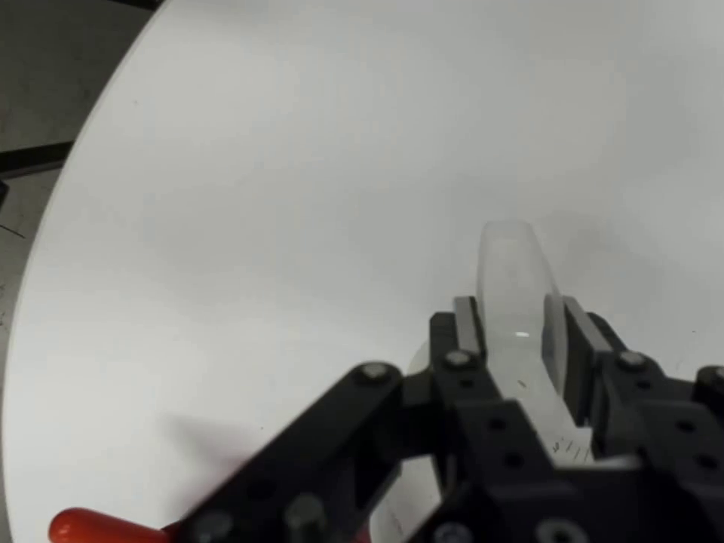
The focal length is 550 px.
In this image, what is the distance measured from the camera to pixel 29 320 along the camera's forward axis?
0.986 feet

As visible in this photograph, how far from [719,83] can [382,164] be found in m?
0.145

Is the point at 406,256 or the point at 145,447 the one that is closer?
the point at 406,256

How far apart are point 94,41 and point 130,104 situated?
1.036 m

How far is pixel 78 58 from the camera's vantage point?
3.745 ft

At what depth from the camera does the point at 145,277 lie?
0.929ft

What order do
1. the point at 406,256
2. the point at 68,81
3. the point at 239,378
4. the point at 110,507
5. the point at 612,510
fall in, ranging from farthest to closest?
the point at 68,81 → the point at 110,507 → the point at 239,378 → the point at 406,256 → the point at 612,510

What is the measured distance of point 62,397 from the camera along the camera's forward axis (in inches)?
12.35

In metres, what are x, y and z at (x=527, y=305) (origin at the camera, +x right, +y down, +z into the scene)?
(0.051, 0.010, 0.166)

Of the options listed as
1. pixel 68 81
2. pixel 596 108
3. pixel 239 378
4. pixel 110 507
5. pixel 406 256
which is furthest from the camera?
pixel 68 81

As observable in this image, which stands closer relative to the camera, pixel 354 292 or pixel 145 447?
pixel 354 292

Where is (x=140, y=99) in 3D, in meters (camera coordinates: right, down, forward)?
(-0.097, -0.076, 0.254)

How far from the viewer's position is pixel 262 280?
0.903ft

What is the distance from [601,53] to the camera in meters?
0.220

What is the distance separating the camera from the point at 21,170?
1.098 ft

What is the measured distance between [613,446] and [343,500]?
6.3 cm

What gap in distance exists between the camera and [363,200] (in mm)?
255

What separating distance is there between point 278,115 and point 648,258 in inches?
7.09

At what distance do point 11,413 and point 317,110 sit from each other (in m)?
0.241

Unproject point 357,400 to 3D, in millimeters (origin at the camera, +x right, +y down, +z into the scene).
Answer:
(-1, 26, 112)

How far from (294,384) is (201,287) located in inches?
2.68

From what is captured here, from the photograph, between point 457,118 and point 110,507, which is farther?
point 110,507

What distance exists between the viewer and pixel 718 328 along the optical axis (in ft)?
0.831
